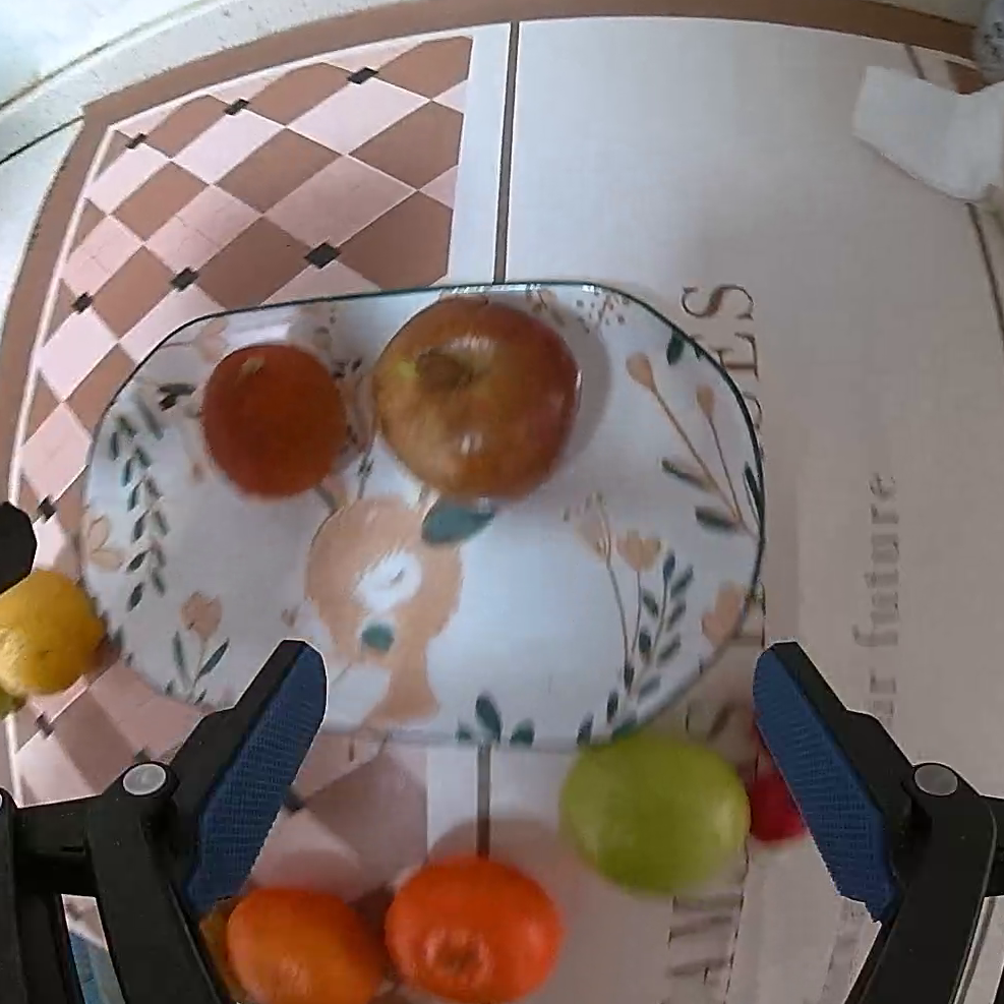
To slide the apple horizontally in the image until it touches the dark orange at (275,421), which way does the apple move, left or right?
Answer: left
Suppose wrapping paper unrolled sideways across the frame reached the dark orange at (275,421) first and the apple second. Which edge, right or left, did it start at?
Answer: left
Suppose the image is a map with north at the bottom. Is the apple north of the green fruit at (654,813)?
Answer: no
